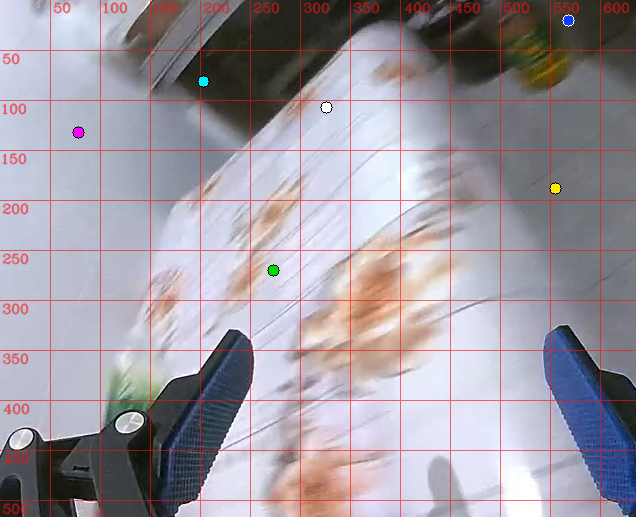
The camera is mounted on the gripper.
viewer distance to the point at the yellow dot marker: 750 mm.
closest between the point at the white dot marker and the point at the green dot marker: The point at the green dot marker.
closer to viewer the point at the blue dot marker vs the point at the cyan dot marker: The point at the blue dot marker.
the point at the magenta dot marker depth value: 855 mm.
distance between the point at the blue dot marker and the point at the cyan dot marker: 1164 mm.
